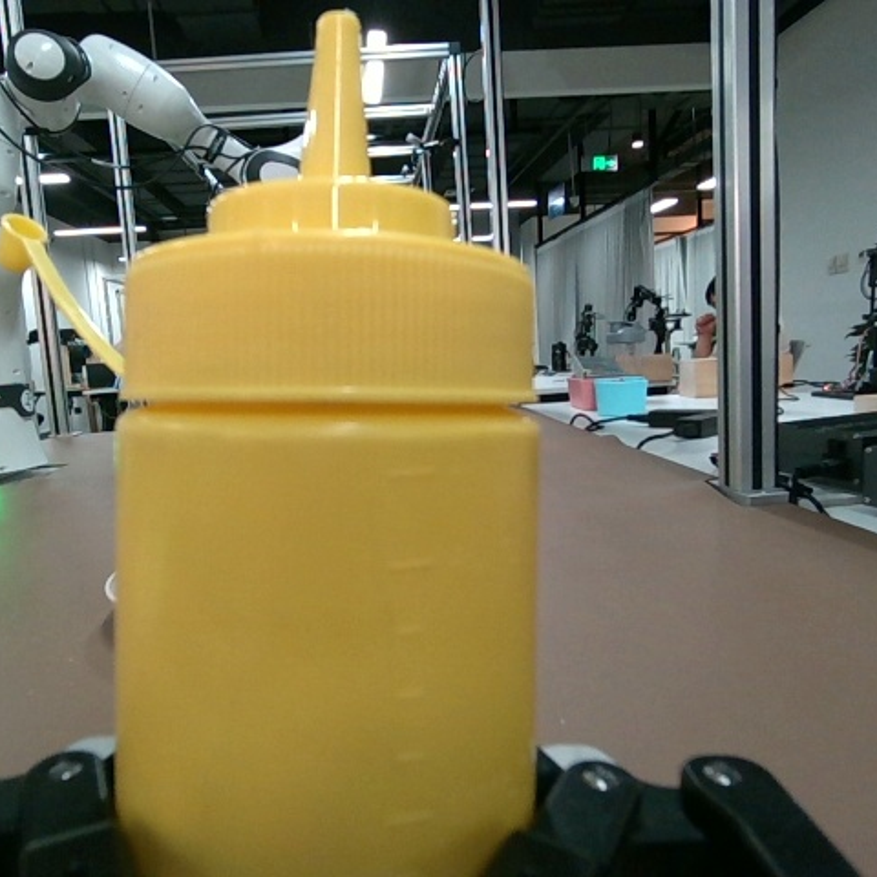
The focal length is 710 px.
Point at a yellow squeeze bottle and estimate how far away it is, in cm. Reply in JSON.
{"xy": [327, 549], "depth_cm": 7.9}
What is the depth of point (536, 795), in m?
0.108
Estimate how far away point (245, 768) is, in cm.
8.1
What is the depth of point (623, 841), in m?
0.097
